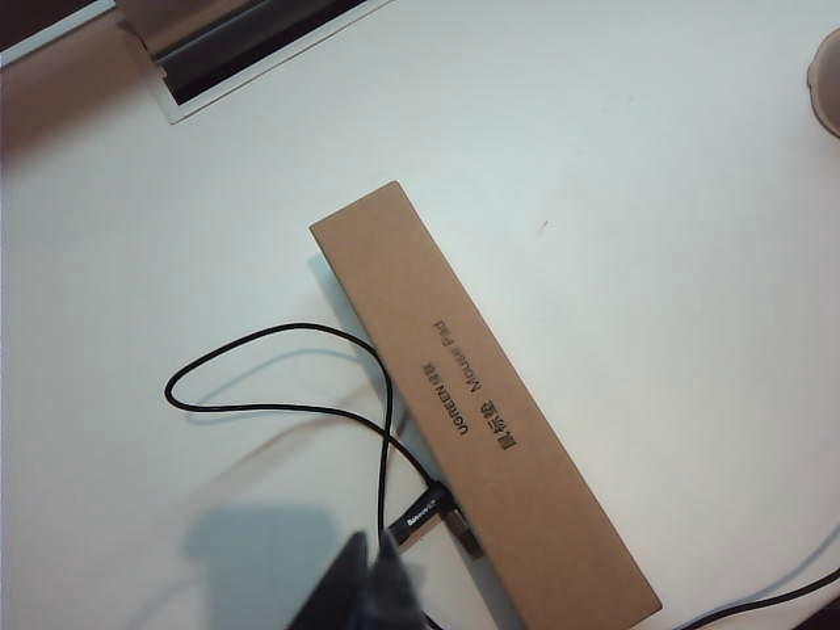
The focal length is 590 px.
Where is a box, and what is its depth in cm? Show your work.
Position in the image: (479, 420)
Opposite edges: (431, 451), (528, 392)
Span in pixels = √((528 - 431)² + (451 - 392)²) = 114 px
Physical span ≈ 6.5 cm
Depth = focal length · physical span / span in pixels = 590 · 6.5 / 114 = 33.6 cm
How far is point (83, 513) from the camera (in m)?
0.409
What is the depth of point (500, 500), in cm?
32.2
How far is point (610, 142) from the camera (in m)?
0.464
